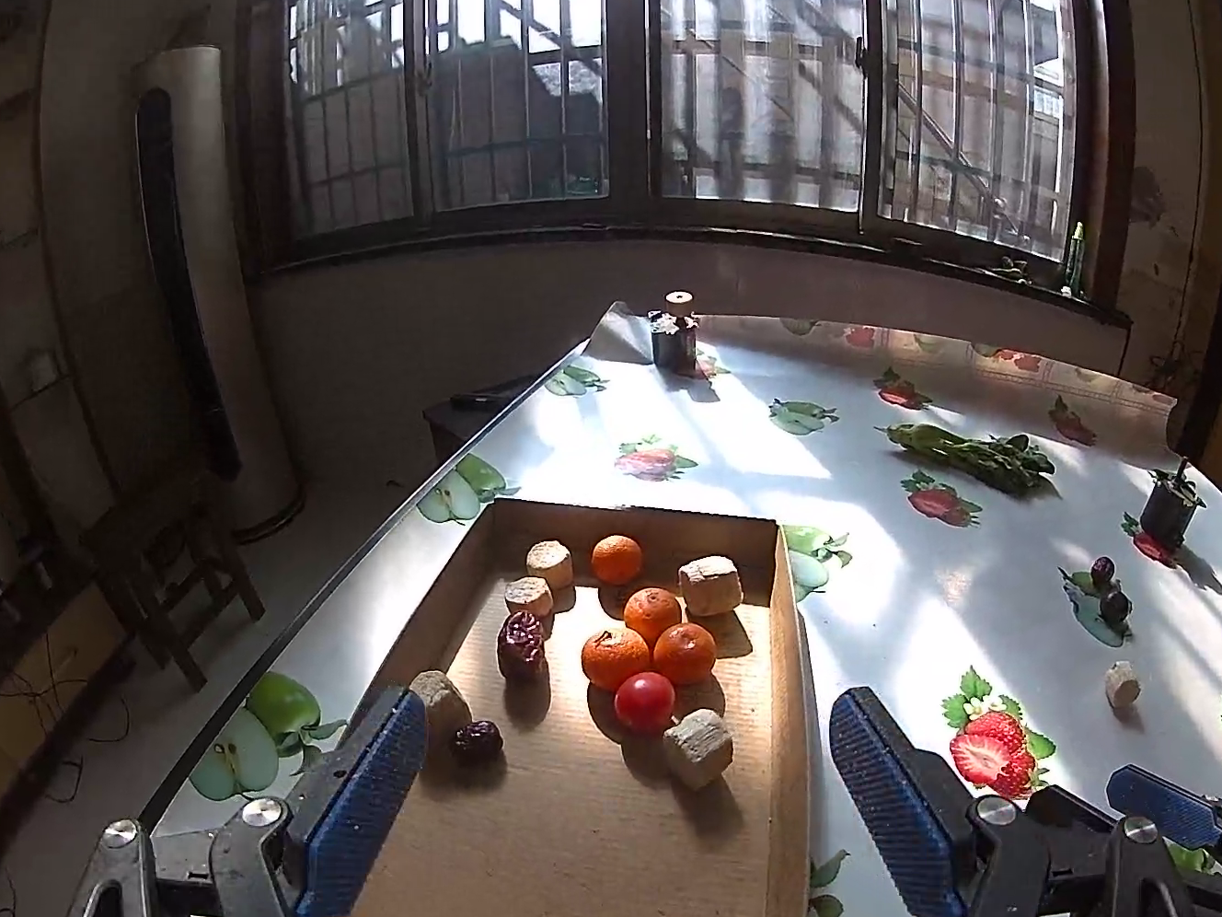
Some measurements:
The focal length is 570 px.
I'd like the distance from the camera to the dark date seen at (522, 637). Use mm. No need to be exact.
300 mm
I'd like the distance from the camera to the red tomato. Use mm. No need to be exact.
265 mm
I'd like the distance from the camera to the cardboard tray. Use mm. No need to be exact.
213 mm
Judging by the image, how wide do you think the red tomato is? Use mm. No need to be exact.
29 mm
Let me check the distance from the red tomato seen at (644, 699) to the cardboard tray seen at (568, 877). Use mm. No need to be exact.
94 mm
